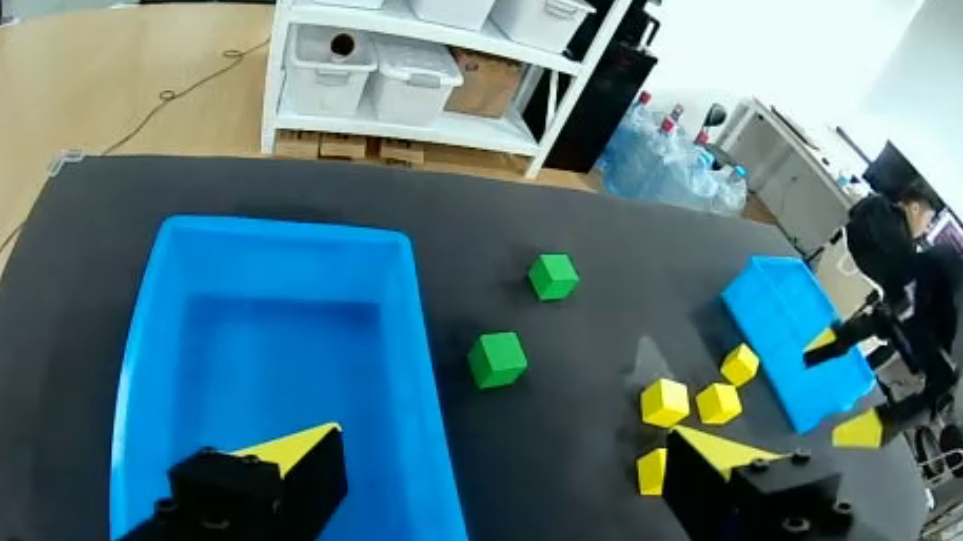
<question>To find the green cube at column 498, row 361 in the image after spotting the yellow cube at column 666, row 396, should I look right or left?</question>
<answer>left</answer>
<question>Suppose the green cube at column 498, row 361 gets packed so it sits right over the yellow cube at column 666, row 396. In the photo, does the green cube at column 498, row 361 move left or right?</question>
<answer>right</answer>
